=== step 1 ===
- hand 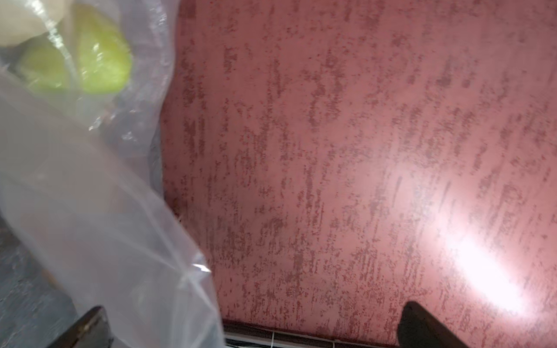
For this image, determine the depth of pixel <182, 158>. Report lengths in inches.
23.1 inches
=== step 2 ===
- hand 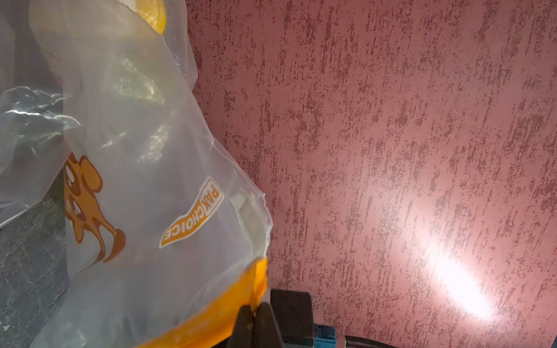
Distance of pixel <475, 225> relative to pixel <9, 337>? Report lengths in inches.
32.2 inches
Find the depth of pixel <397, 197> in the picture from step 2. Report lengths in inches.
27.1 inches
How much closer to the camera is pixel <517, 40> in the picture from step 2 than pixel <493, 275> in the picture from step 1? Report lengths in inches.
3.5 inches
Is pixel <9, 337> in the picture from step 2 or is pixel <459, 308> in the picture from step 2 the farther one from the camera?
Pixel <459, 308> in the picture from step 2
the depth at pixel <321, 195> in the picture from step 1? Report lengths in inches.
23.7 inches
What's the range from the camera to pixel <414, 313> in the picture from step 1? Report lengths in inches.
3.7 inches
